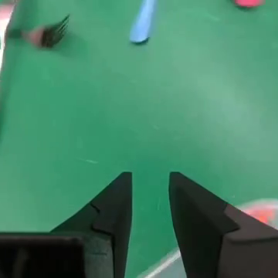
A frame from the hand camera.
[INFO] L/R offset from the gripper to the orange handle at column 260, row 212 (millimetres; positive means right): +89
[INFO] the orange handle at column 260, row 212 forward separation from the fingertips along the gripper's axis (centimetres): 6
